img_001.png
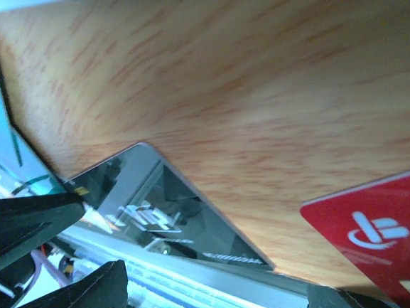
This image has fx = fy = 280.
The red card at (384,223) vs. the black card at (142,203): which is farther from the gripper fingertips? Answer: the red card
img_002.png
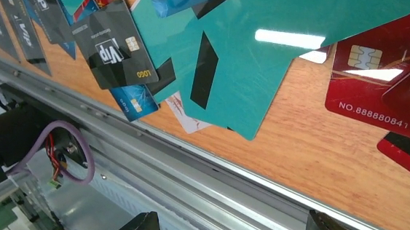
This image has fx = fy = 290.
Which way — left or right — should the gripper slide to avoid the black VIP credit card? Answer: right
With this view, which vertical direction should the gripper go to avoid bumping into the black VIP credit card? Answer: down
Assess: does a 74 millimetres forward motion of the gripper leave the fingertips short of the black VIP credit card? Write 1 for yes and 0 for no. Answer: 1
